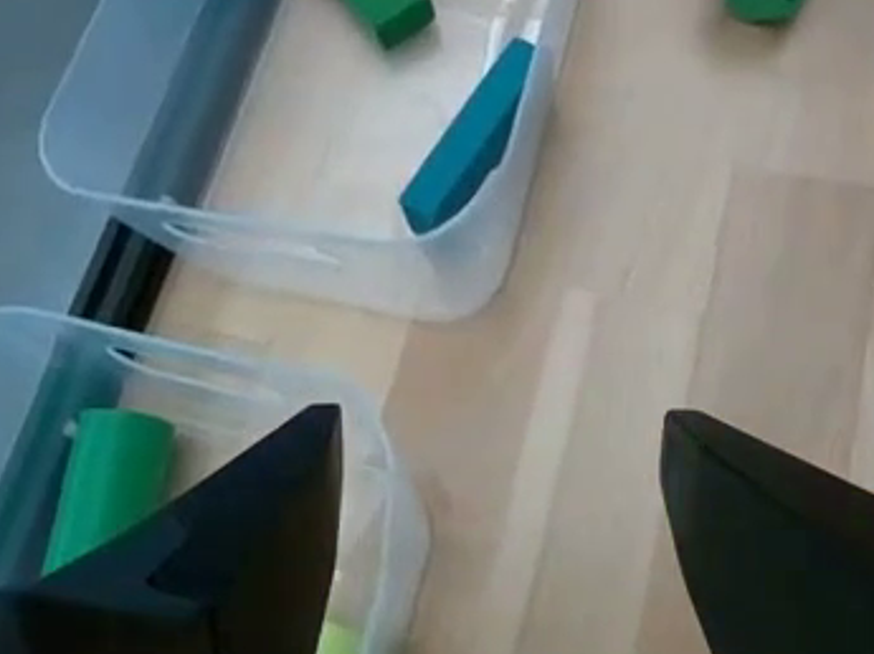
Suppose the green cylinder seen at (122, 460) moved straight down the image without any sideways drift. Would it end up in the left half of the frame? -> Yes.
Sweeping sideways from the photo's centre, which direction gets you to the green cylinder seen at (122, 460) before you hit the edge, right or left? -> Left.
